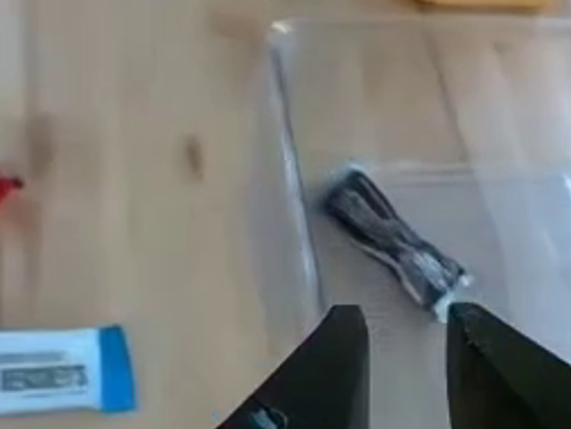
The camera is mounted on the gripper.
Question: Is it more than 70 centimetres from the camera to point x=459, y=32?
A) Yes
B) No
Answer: B)

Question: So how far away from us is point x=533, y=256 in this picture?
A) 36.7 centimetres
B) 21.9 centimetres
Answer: A)

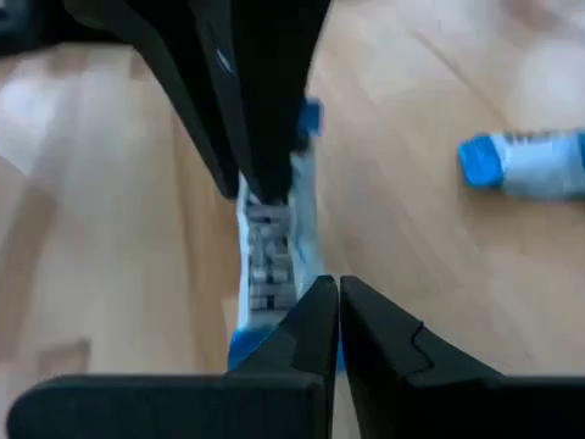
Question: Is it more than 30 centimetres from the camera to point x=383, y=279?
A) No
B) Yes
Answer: A)

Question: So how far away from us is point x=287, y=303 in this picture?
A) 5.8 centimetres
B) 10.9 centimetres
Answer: B)

